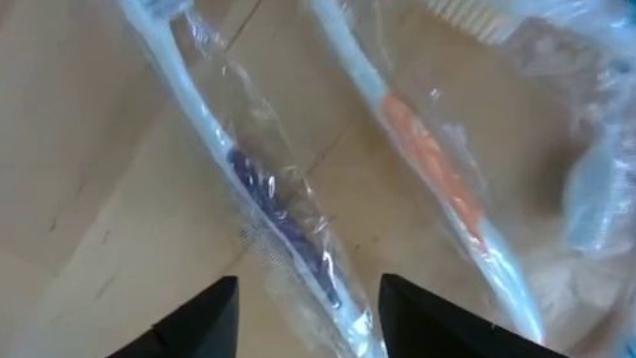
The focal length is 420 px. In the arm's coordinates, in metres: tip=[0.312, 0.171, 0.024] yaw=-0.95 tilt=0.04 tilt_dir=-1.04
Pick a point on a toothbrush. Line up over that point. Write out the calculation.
Toothbrush: at (417, 147)
Spot straight below the gripper: (306, 249)
Gap right in the image ≈ 0.033 m
Gap up in the image ≈ 0.034 m
Image right, in the arm's axes = (cos(yaw), sin(yaw)) = (cos(-0.95), sin(-0.95)) = (0.582, -0.813)
Image up, in the arm's axes = (-sin(yaw), cos(yaw)) = (0.813, 0.582)
Move = gap right × image right + gap up × image up = 0.033 × (0.582, -0.813) + 0.034 × (0.813, 0.582) = (0.047, -0.007) m
New position = tip + move = (0.312, 0.171) + (0.047, -0.007) = (0.359, 0.164) m
Length of the move = √(0.047² + (-0.007)²) = 0.048 m
Lined up before the move (within 0.02 m)? 0.048 ≥ 0.02, so no
